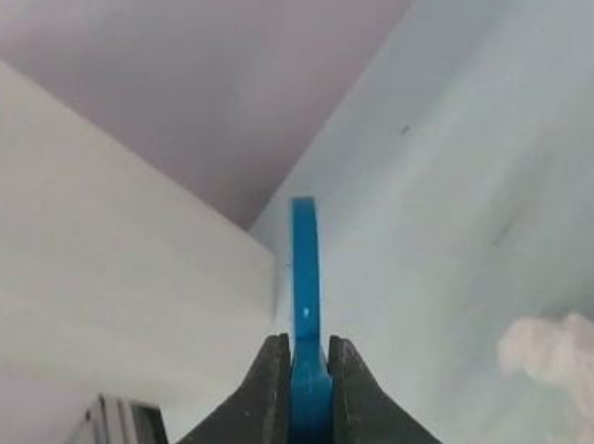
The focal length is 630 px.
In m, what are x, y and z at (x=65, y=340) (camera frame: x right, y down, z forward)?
(-0.152, 0.078, 0.411)

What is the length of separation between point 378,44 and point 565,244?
0.340m

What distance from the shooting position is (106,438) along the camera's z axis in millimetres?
627

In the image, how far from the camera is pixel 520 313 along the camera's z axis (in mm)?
315

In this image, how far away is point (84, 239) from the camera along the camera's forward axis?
1.311ft

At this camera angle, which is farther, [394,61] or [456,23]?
[394,61]

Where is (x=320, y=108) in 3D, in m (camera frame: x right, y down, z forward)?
(0.022, -0.106, 0.604)

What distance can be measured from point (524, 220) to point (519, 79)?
10.4 centimetres

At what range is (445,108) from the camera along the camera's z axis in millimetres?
441

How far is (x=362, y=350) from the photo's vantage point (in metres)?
0.396

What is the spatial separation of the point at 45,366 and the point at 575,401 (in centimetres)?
32.6

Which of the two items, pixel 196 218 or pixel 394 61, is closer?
pixel 196 218

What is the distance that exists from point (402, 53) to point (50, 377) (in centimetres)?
36.2

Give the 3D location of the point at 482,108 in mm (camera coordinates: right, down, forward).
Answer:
(120, -73, 410)

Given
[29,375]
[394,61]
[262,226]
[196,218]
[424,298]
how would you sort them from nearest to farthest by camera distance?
[424,298]
[29,375]
[196,218]
[394,61]
[262,226]

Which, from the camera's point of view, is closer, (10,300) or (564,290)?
(564,290)

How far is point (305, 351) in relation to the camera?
126 millimetres

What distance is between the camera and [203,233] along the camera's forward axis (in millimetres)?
467

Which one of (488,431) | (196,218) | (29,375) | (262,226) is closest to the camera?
(488,431)

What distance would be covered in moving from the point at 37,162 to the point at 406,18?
0.320 m

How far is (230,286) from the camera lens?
0.472 m

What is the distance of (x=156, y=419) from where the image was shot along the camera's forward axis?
577mm

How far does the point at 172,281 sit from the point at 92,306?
0.058 metres
